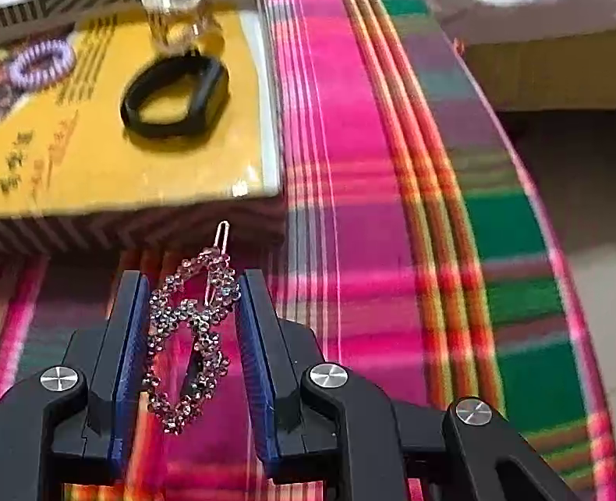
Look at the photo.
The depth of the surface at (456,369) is 179 mm.
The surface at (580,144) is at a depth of 945 mm.
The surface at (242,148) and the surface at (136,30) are 158 mm apart.
